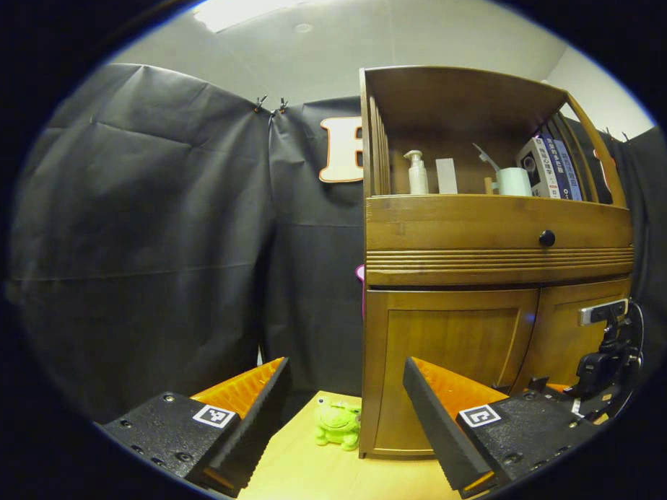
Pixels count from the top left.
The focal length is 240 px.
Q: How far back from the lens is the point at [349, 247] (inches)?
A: 29.8 inches
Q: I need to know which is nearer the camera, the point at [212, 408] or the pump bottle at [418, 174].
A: The point at [212, 408]
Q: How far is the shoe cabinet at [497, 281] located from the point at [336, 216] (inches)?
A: 23.1 inches
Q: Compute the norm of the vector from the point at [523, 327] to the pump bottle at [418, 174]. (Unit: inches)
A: 18.2 inches
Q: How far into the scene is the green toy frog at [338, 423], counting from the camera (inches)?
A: 17.0 inches
